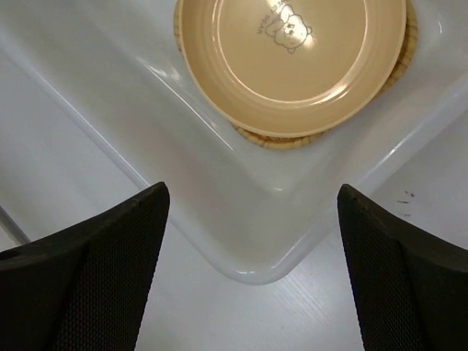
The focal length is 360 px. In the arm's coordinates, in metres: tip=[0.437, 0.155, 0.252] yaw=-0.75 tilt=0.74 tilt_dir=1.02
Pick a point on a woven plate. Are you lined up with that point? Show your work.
Woven plate: at (272, 140)
Where the gripper would land if it went straight down: (298, 136)
Error right in the picture ≈ -0.027 m
Error up in the picture ≈ -0.008 m
Picture right, in the arm's axes = (cos(yaw), sin(yaw)) = (cos(-0.75), sin(-0.75)) = (0.732, -0.682)
Picture up, in the arm's axes = (-sin(yaw), cos(yaw)) = (0.682, 0.732)
Move = error right × picture right + error up × picture up = -0.027 × (0.732, -0.682) + (-0.008) × (0.682, 0.732) = (-0.025, 0.013) m
New position = tip + move = (0.437, 0.155) + (-0.025, 0.013) = (0.412, 0.168) m
Length of the move = √((-0.025)² + 0.013²) = 0.028 m
Lined up (within 0.02 m)? 0.028 ≥ 0.02, so no
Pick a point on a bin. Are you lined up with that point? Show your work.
Bin: at (240, 271)
Where the gripper would land if it went straight down: (298, 136)
Error right in the picture ≈ -0.035 m
Error up in the picture ≈ -0.096 m
Picture right, in the arm's axes = (cos(yaw), sin(yaw)) = (cos(-0.75), sin(-0.75)) = (0.732, -0.682)
Picture up, in the arm's axes = (-sin(yaw), cos(yaw)) = (0.682, 0.732)
Move = error right × picture right + error up × picture up = -0.035 × (0.732, -0.682) + (-0.096) × (0.682, 0.732) = (-0.091, -0.046) m
New position = tip + move = (0.437, 0.155) + (-0.091, -0.046) = (0.346, 0.109) m
Length of the move = √((-0.091)² + (-0.046)²) = 0.102 m
Lined up (within 0.02 m)? 0.102 ≥ 0.02, so no
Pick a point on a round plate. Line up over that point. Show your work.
Round plate: at (291, 23)
Where the gripper would land if it went straight down: (298, 136)
Error right in the picture ≈ -0.010 m
Error up in the picture ≈ 0.103 m
Picture right, in the arm's axes = (cos(yaw), sin(yaw)) = (cos(-0.75), sin(-0.75)) = (0.732, -0.682)
Picture up, in the arm's axes = (-sin(yaw), cos(yaw)) = (0.682, 0.732)
Move = error right × picture right + error up × picture up = -0.010 × (0.732, -0.682) + 0.103 × (0.682, 0.732) = (0.063, 0.082) m
New position = tip + move = (0.437, 0.155) + (0.063, 0.082) = (0.500, 0.237) m
Length of the move = √(0.063² + 0.082²) = 0.103 m
Lined up before the move (within 0.02 m)? 0.103 ≥ 0.02, so no
